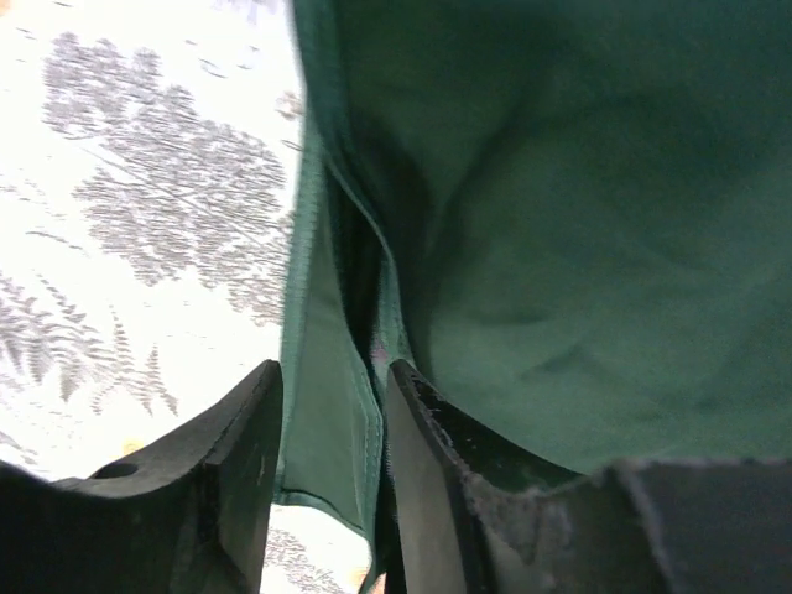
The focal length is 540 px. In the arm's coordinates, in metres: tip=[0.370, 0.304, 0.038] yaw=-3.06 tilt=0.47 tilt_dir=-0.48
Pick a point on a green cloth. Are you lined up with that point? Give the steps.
Green cloth: pixel (577, 210)
Going straight down, the gripper lands at: (371, 309)
Gap right in the image ≈ 0.051 m
Gap up in the image ≈ 0.044 m
Image right, in the arm's axes = (cos(yaw), sin(yaw)) = (cos(-3.06), sin(-3.06)) = (-0.997, -0.082)
Image up, in the arm's axes = (-sin(yaw), cos(yaw)) = (0.082, -0.997)
Move = gap right × image right + gap up × image up = 0.051 × (-0.997, -0.082) + 0.044 × (0.082, -0.997) = (-0.047, -0.048) m
Goal = tip + move = (0.370, 0.304) + (-0.047, -0.048) = (0.323, 0.256) m
Distance to move = √((-0.047)² + (-0.048)²) = 0.067 m
Lined up (within 0.02 m)? 0.067 ≥ 0.02, so no
